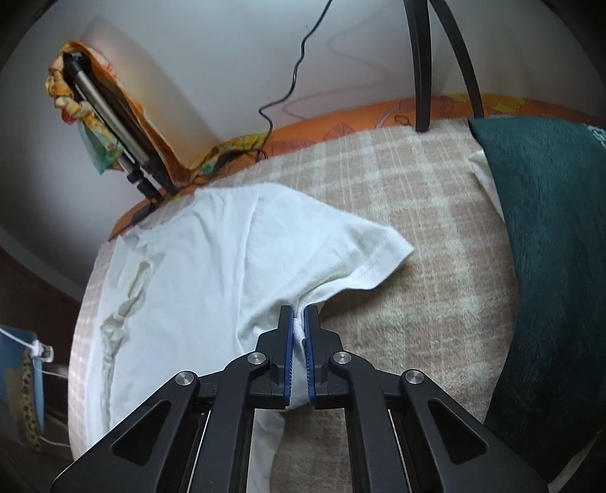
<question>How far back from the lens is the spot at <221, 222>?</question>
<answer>In this image, the depth of the spot at <221, 222> is roughly 8.4 inches.</answer>
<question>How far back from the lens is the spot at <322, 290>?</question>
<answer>In this image, the depth of the spot at <322, 290> is roughly 5.3 inches.</answer>
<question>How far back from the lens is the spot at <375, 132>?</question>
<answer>In this image, the depth of the spot at <375, 132> is roughly 7.9 inches.</answer>
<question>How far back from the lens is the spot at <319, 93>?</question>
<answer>In this image, the depth of the spot at <319, 93> is roughly 9.4 inches.</answer>
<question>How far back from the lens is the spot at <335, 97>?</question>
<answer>In this image, the depth of the spot at <335, 97> is roughly 9.5 inches.</answer>
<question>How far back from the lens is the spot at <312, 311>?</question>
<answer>In this image, the depth of the spot at <312, 311> is roughly 4.5 inches.</answer>
